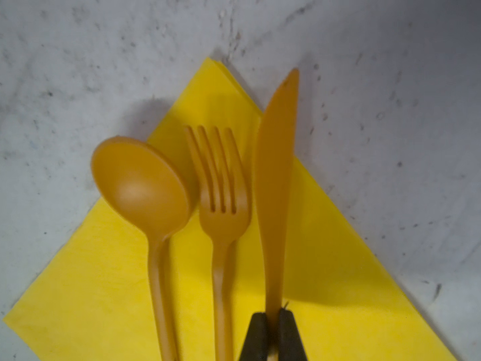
**So if I just push forward from here, do I pass within 1.2 inches of the orange spoon at (139, 183)?**
Nope

**How big is the gap between the gripper tips and the yellow paper napkin at (81, 317)? Round it.**
5 inches

